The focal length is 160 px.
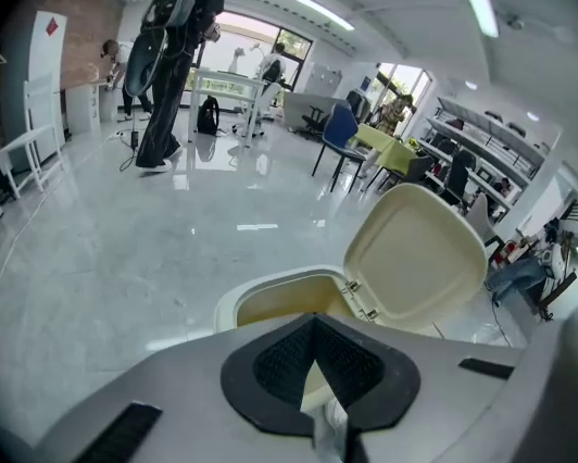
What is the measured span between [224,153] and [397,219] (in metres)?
1.847

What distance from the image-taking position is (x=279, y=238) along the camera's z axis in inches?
37.44

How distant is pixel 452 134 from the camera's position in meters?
1.603

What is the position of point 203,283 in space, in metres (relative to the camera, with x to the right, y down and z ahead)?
(-0.355, 0.209, 0.634)

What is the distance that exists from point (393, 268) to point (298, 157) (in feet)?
7.588

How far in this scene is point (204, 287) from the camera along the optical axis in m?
0.623

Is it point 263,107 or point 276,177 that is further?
point 263,107

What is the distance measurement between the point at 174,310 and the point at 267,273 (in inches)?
16.32

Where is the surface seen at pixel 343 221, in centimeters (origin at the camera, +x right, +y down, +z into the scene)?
(45.2, -8.8, 130.2)

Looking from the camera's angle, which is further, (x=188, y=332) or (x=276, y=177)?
(x=276, y=177)

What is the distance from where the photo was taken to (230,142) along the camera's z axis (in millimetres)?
1949

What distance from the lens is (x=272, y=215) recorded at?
1088 mm

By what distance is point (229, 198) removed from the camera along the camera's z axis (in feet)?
3.618

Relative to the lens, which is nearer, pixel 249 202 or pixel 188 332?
pixel 188 332

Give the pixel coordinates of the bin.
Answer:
(244,290)

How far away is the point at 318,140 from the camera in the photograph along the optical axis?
12.915 feet

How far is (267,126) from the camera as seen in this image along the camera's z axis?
3.481m

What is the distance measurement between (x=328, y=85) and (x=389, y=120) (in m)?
2.667
